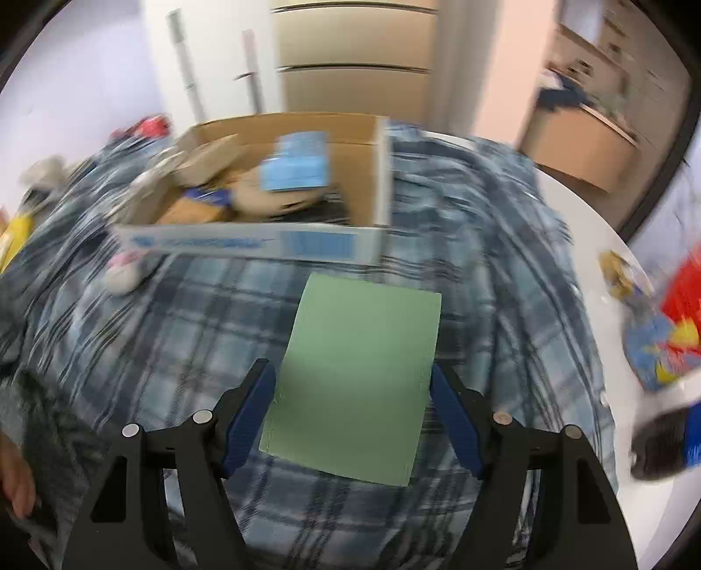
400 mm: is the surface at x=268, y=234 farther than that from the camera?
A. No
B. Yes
A
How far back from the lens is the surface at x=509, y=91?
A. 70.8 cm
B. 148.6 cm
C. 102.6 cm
A
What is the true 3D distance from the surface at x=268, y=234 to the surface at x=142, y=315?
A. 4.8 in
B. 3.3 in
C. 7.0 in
A
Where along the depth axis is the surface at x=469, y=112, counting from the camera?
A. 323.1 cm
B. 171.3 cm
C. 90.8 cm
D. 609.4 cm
C
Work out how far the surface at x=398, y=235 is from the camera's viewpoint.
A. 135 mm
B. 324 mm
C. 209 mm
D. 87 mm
C
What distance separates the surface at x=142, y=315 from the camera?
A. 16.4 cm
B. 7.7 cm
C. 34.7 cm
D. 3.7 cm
A
